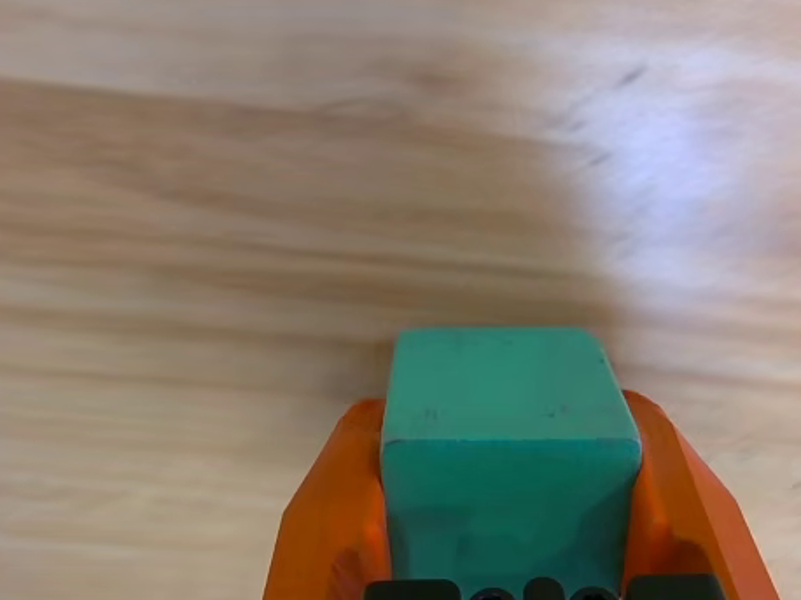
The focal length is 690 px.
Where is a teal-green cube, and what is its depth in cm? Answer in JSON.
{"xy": [513, 453], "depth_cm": 10.5}
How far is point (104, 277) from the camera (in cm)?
13.9
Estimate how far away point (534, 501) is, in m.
0.109
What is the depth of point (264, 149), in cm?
12.5
